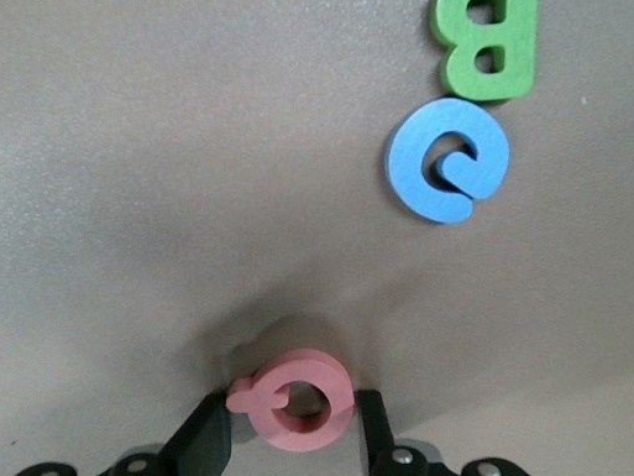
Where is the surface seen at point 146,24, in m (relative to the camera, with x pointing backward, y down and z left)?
(-0.121, -0.054, 0.043)

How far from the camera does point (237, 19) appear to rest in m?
0.121

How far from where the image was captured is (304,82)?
0.125 meters

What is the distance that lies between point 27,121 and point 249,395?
96mm

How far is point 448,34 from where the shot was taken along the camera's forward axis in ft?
0.382

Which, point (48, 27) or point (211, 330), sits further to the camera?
point (211, 330)

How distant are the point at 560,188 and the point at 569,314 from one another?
0.040 metres

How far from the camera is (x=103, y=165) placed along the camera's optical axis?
0.427 ft

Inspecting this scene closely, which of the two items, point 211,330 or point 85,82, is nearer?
point 85,82

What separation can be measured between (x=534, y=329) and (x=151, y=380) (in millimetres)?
120

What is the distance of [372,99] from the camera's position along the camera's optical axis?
0.417 ft

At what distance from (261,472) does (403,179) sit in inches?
4.28

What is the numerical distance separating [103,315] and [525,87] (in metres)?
0.134

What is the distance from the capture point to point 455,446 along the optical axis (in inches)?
6.26

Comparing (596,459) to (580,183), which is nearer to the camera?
(580,183)

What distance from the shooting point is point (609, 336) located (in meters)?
0.149

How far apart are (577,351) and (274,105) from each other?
120 millimetres

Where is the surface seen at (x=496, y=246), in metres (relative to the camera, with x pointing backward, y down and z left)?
(-0.140, 0.003, -0.053)

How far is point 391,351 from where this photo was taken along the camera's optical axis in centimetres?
14.8

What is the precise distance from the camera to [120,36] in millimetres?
121

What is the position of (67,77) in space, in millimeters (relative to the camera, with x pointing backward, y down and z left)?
(-124, -42, 65)
